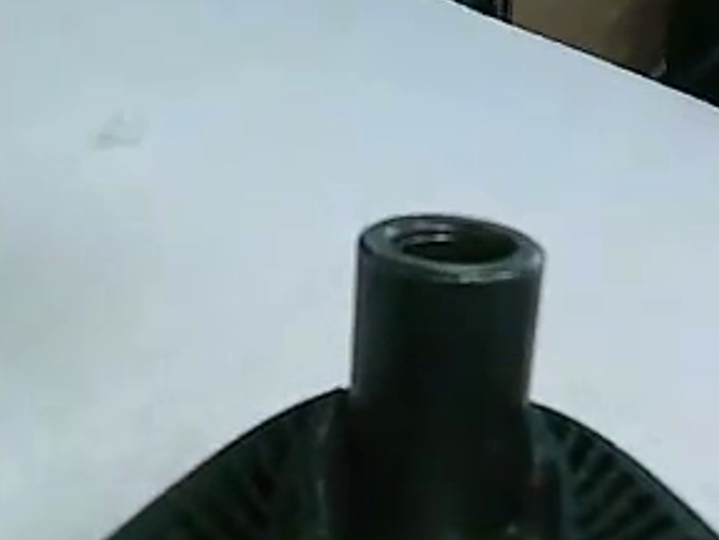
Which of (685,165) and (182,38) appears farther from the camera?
(182,38)

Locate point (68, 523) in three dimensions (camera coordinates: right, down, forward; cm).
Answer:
(-6.6, 5.8, 26.6)

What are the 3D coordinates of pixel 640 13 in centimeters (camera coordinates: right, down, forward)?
(36.8, -33.7, 144.0)

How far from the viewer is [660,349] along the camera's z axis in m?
0.33

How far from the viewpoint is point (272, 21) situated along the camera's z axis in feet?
1.65

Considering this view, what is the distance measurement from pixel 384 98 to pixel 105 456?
216 millimetres

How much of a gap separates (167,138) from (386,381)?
12.22 inches

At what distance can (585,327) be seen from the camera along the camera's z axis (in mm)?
337

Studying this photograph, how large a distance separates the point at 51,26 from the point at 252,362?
23.1 cm

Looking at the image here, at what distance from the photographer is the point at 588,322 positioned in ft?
1.11

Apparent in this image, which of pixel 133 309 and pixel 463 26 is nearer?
pixel 133 309

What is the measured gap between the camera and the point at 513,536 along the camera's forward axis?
0.403 feet

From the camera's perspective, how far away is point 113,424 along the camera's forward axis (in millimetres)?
293

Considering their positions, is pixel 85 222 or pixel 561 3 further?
pixel 561 3

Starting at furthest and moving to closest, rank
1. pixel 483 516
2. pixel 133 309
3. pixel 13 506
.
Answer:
pixel 133 309 → pixel 13 506 → pixel 483 516

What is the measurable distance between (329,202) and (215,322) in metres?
0.07

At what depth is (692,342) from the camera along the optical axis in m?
0.33

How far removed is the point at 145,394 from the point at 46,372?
1.09 inches

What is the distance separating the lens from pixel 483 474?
0.391 ft

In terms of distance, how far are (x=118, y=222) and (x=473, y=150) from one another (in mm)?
136

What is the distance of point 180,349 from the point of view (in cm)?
31.8

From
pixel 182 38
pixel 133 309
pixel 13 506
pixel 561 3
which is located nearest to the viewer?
pixel 13 506

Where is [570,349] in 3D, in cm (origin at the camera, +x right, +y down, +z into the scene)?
(6.2, 2.4, 32.8)
